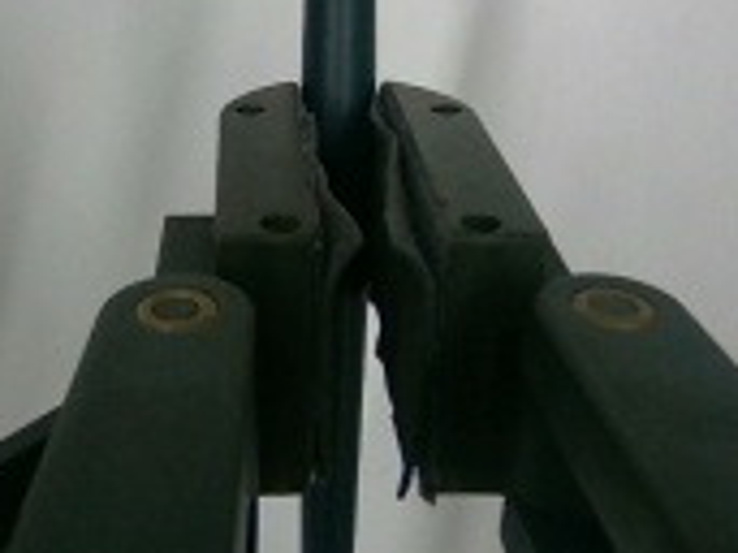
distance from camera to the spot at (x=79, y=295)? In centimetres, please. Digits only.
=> 16.2
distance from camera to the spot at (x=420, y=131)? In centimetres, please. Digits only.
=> 9.7
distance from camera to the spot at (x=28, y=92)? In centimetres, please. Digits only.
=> 15.6
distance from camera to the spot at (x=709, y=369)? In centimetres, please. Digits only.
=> 7.1
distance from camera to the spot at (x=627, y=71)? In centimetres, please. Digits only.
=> 16.4
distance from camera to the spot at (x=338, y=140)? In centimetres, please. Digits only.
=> 9.9
